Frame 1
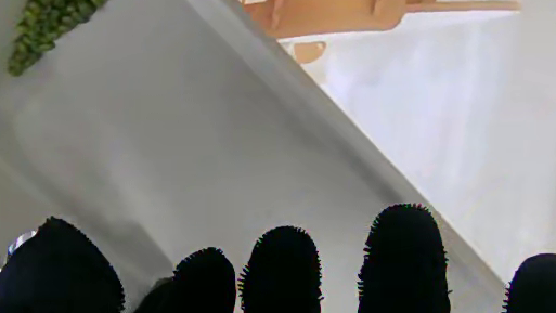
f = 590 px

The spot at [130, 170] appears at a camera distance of 0.271 m.
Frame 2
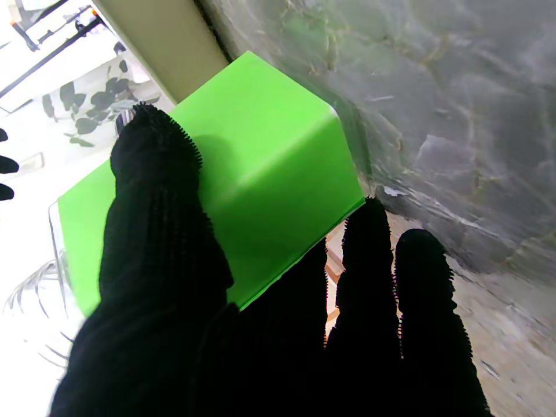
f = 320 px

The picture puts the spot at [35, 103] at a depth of 1.019 m.
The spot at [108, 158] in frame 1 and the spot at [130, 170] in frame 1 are 0.012 m apart.
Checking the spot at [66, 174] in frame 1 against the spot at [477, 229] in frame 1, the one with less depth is the spot at [66, 174] in frame 1.
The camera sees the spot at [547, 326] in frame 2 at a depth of 0.087 m.
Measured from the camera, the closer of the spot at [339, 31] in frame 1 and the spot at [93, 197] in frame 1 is the spot at [93, 197] in frame 1.
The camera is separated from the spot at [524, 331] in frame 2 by 0.102 m.
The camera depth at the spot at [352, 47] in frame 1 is 0.538 m.
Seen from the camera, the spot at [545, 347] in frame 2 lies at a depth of 0.096 m.
